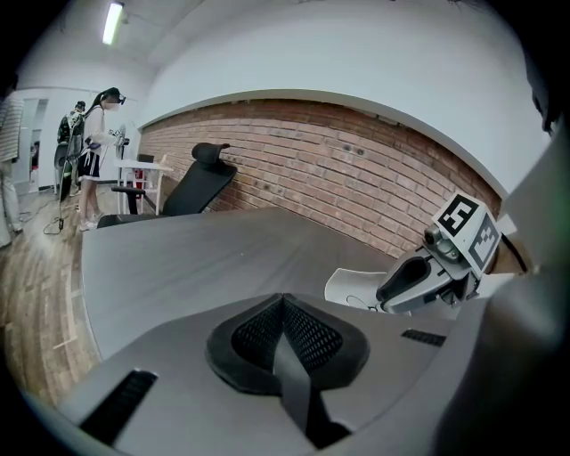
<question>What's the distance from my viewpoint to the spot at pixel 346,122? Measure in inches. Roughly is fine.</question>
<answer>23</answer>
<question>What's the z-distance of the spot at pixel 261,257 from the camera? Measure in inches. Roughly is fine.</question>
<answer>10</answer>
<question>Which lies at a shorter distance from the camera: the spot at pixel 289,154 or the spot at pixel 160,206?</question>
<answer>spot at pixel 289,154</answer>
